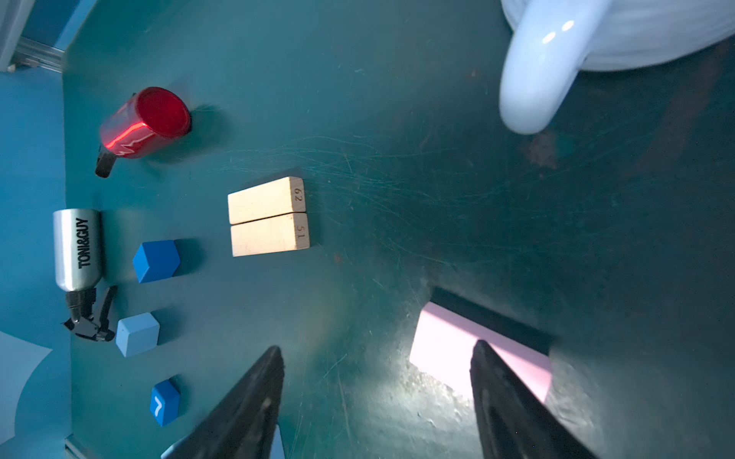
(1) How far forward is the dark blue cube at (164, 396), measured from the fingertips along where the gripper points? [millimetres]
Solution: 108
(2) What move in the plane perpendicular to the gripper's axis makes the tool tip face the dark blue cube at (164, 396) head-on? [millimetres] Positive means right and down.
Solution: (-223, 210)
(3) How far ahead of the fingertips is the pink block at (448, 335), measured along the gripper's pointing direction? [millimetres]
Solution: 28
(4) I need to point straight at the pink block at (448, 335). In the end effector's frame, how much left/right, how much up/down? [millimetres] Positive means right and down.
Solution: (41, 24)
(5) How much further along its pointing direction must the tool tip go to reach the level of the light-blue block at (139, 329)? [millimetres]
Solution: 150
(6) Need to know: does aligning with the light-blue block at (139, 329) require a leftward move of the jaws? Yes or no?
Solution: yes
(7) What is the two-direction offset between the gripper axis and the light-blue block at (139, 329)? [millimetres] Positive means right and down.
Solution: (-264, 162)
